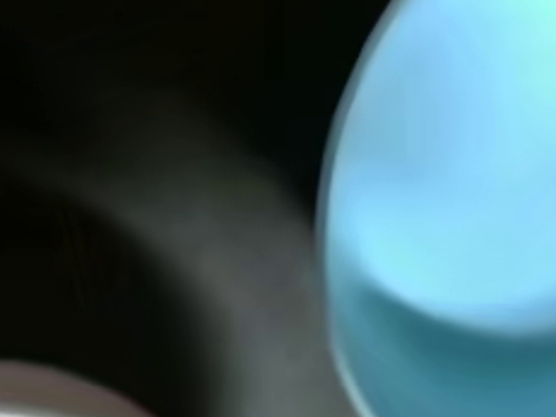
Prompt: Is pixel [521, 206] more distant from the camera than 5 inches?
Response: yep

Prompt: Is pixel [393, 22] more distant from the camera than 2.5 inches?
Response: yep

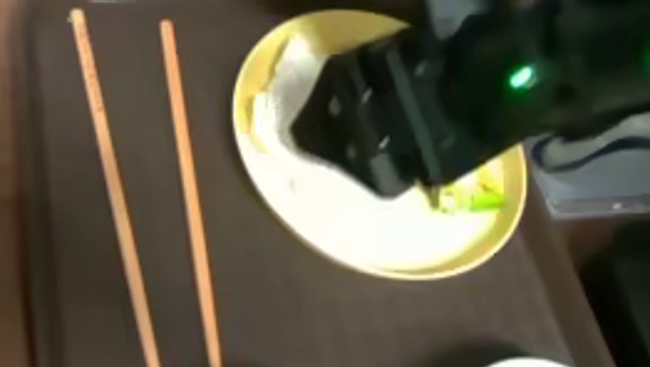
Prompt: Is pixel [298, 58] more distant from the camera than 10 inches?
Response: yep

Prompt: Is pixel [246, 137] more distant from the camera than 9 inches?
Response: yep

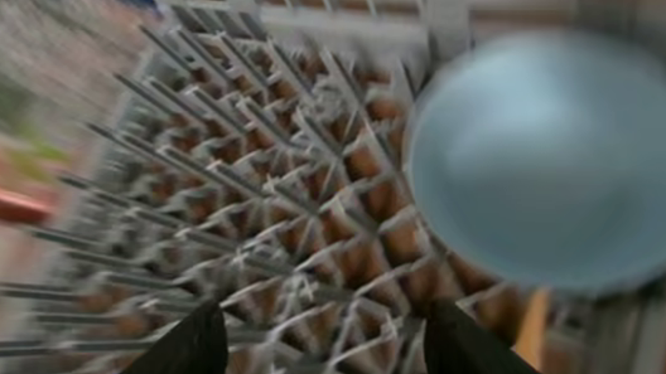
Prompt: Is pixel [172, 341] more distant from the camera than 7 inches?
Response: nope

Prompt: Is pixel [93, 263] more distant from the camera than 11 inches?
Response: yep

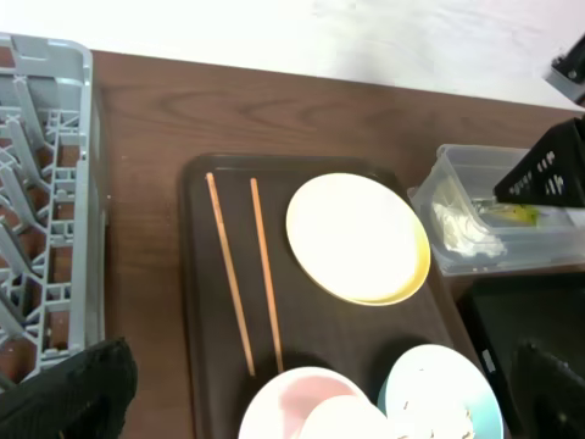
Prompt: Is pixel [71, 343] more distant from the camera than 20 inches?
Response: nope

Prompt: Is pixel [180, 131] more distant from the camera than 10 inches?
Response: yep

